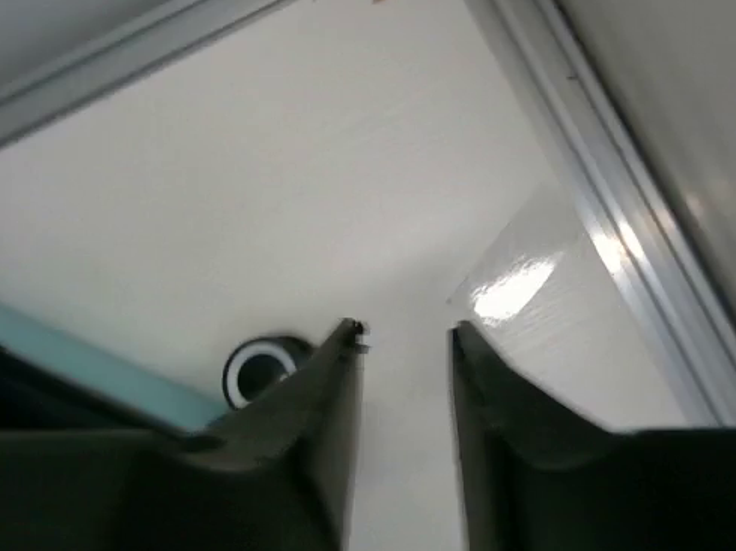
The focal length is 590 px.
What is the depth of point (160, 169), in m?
0.451
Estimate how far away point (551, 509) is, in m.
0.049
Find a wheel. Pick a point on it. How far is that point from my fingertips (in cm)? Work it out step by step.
Where the fingertips would meet: at (392, 334), depth ≈ 14.9 cm
Wheel: at (261, 362), depth ≈ 40.2 cm
Ahead = object depth - fingertip depth = 40.2 - 14.9 = 25.3 cm
Right of the fingertips ≈ -9.3 cm
Down from the fingertips ≈ 5.9 cm
Distance = sqrt(ahead^2 + right^2 + down^2) = sqrt(25.3^2 + (-9.3)^2 + 5.9^2) = 27.6 cm
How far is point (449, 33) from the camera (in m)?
0.452
